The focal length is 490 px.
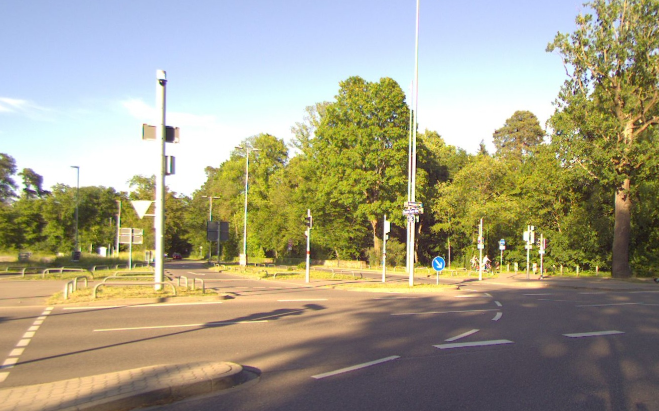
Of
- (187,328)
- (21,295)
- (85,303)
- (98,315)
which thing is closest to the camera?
(187,328)

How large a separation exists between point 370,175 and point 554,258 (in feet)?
67.1

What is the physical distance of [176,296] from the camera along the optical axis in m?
12.8

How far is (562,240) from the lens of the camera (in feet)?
148

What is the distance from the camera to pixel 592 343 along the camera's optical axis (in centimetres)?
700

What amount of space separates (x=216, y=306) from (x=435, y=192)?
2038 inches

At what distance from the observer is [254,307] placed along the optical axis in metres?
10.8

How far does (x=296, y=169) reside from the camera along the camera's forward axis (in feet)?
229

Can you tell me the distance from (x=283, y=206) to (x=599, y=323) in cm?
6224

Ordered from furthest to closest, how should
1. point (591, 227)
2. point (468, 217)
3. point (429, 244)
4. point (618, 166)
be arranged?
point (429, 244)
point (468, 217)
point (591, 227)
point (618, 166)

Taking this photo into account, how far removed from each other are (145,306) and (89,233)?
181 ft

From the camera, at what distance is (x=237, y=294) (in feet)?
44.5

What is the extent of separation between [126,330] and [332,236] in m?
54.9

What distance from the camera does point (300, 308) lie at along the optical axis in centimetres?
1078

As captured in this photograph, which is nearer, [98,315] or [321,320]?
[321,320]

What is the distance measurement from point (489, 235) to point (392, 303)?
45560mm

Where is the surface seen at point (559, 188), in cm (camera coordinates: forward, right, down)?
(5286, 2566, -188)

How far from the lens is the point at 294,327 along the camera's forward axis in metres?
8.21

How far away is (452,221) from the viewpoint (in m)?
54.6

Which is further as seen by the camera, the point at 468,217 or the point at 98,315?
the point at 468,217

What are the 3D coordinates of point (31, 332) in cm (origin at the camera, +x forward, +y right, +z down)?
(789, -446, 185)

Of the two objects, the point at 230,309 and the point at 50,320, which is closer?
the point at 50,320

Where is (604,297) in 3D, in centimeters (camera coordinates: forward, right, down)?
(1391, 825, 263)
